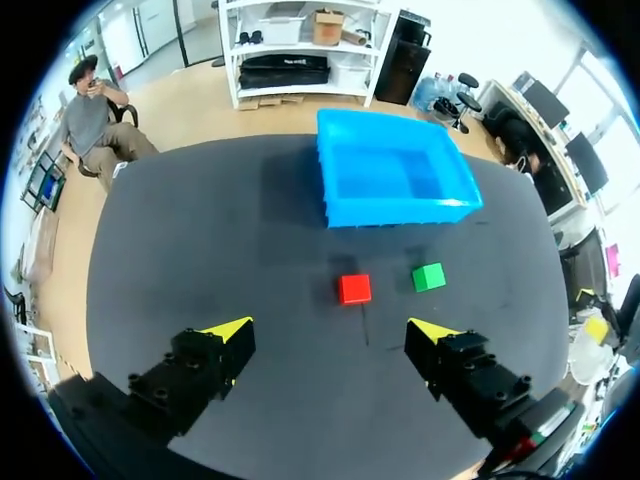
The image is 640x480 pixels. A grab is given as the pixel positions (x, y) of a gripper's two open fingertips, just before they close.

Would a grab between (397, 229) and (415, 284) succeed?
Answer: No

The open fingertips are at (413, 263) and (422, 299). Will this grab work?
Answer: Yes

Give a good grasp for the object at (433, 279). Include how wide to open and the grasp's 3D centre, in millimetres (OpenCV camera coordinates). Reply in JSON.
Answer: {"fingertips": [[416, 251], [433, 306]], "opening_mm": 78, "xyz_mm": [127, 46, 256]}

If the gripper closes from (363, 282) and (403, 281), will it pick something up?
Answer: No

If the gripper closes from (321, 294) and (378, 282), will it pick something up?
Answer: Yes

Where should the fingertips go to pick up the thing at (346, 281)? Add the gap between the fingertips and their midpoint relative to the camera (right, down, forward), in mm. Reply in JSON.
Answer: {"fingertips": [[329, 292], [373, 290]], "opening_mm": 53, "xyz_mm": [26, 54, 239]}

